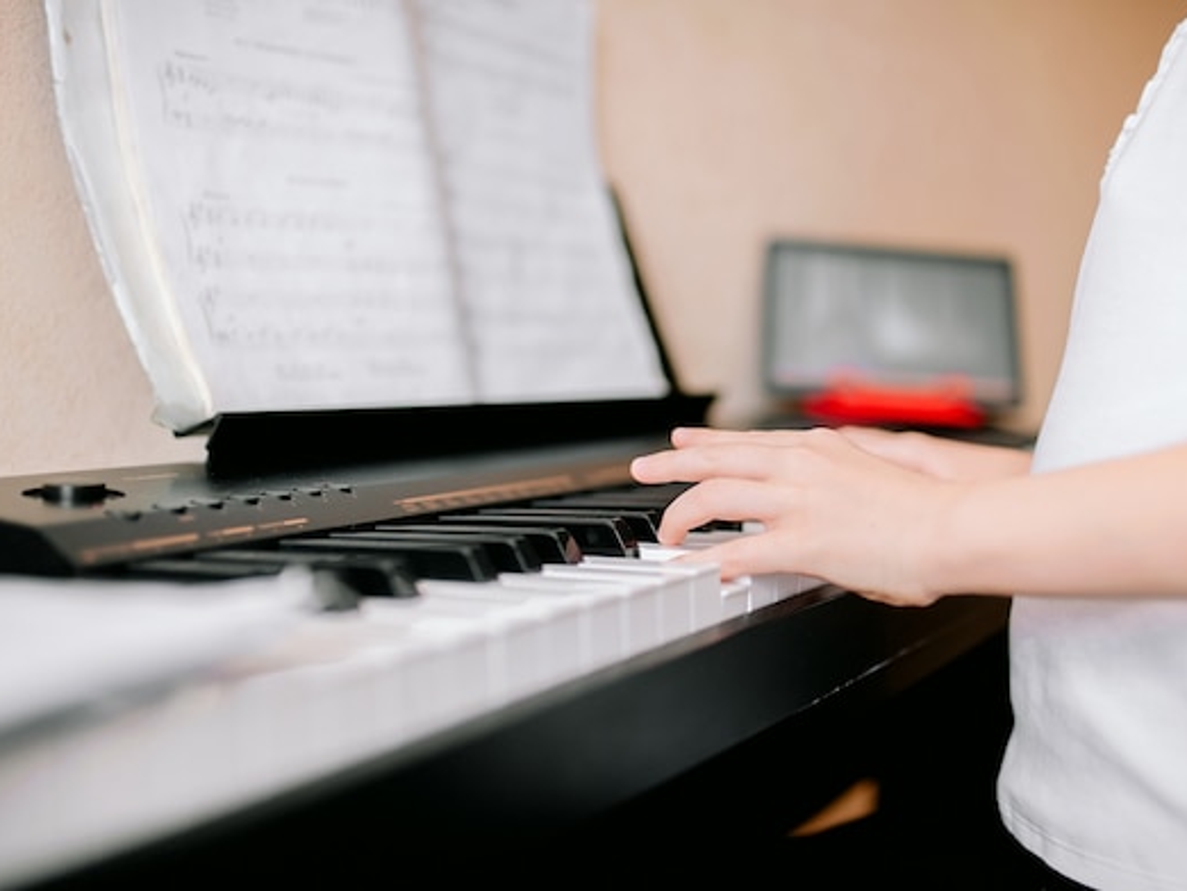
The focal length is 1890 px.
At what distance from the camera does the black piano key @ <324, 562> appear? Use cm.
63.5cm.

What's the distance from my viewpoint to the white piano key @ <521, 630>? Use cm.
59.3cm.

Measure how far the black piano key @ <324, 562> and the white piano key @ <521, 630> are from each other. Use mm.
83mm.

